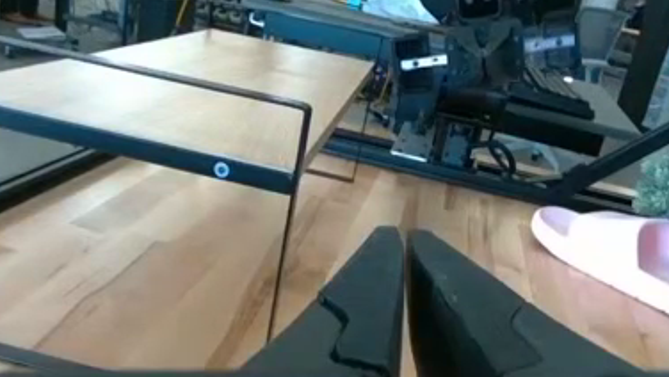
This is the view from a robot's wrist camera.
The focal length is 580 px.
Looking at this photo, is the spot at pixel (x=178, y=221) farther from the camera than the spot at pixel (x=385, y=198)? Nope
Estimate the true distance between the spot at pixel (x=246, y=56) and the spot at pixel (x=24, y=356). 32.8cm
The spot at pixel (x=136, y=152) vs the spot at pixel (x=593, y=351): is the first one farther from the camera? Yep
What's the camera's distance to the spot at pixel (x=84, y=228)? 49.7cm
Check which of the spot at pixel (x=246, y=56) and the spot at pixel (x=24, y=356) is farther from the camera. The spot at pixel (x=246, y=56)
